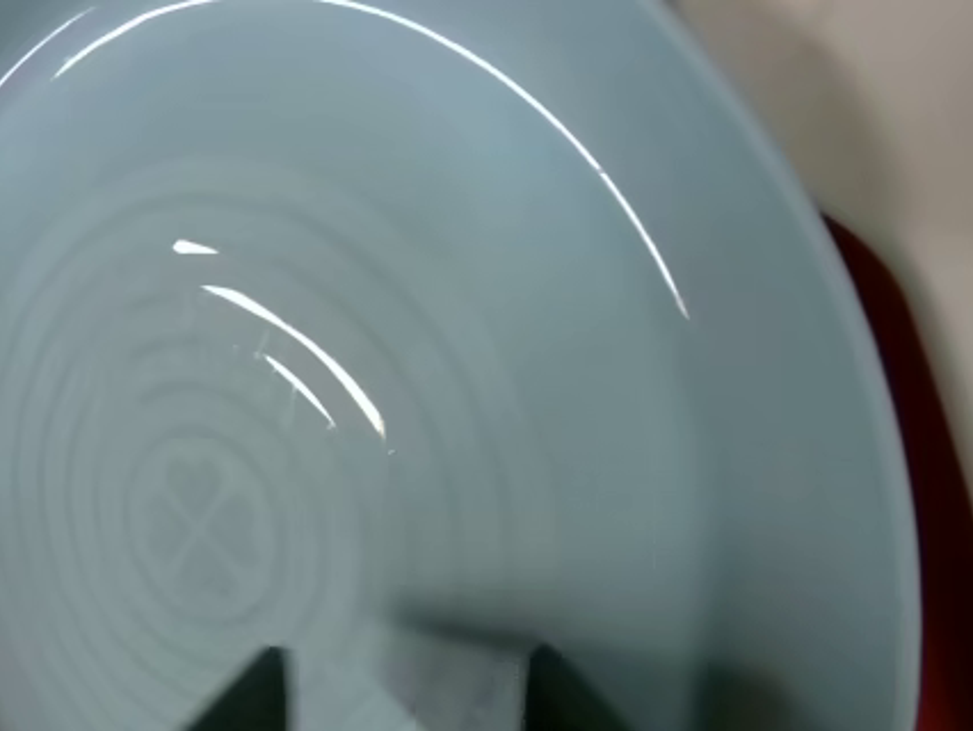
sideways offset of the pale blue plate at (311, 318) from fingertips ... 14 mm left
the pale blue plate at (311, 318) camera distance ... 109 mm
tool-frame up/down offset to the pale blue plate at (311, 318) ... 38 mm up
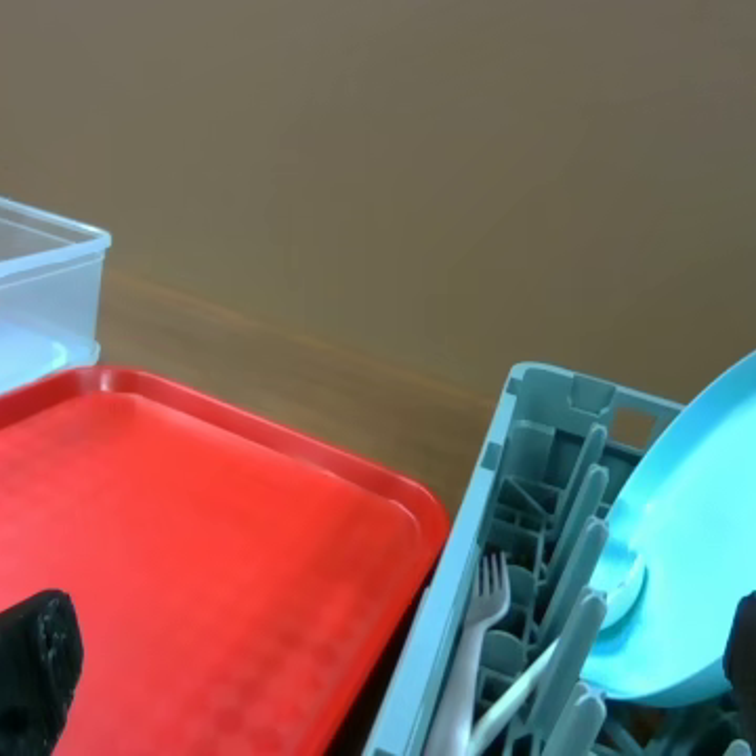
sideways offset of the pale blue plate at (754, 500) from fingertips ... 154 mm right
the pale blue plate at (754, 500) camera distance ... 300 mm
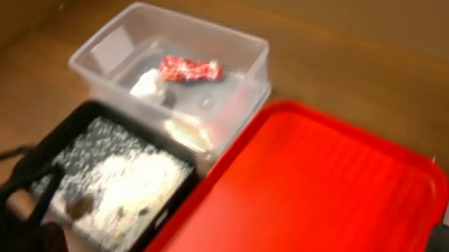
sideways offset of the red tray at (294, 236) from fingertips ... 62 mm right
the red tray at (294, 236) camera distance ... 495 mm
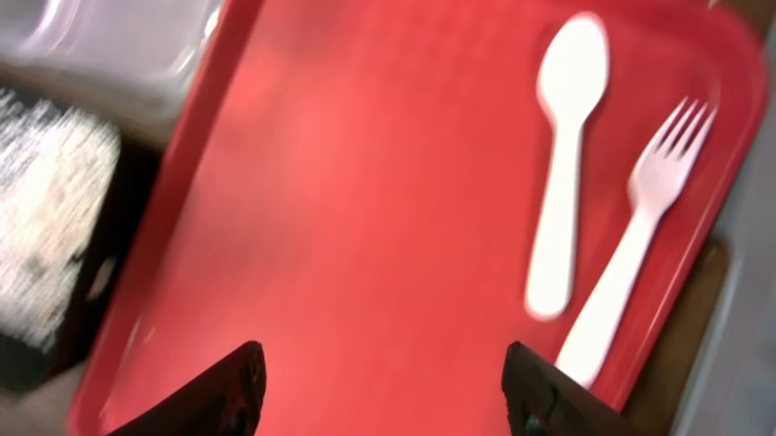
sideways offset of the red tray at (332, 246) from fingertips ... 33 mm left
the red tray at (332, 246) camera distance ... 244 mm
